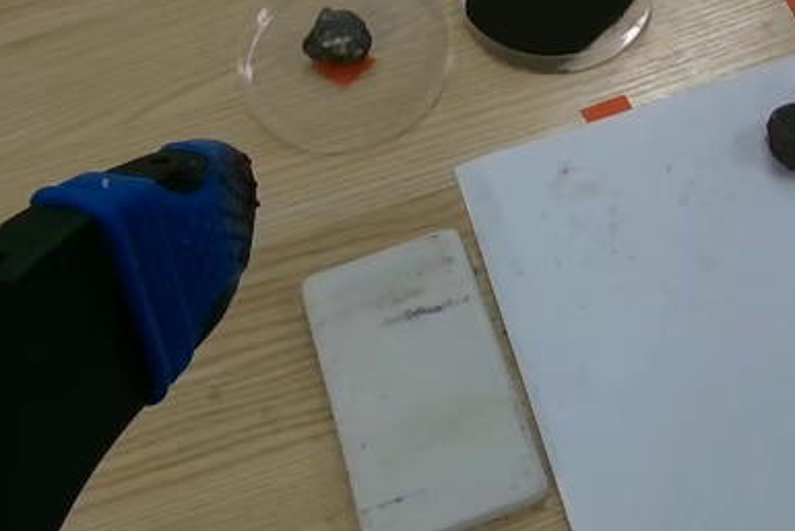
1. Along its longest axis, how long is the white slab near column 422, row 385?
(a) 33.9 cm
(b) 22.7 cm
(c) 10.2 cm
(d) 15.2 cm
(c) 10.2 cm
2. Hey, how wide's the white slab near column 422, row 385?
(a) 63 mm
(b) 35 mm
(a) 63 mm
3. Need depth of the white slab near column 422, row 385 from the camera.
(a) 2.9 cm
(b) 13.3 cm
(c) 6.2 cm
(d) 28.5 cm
(d) 28.5 cm
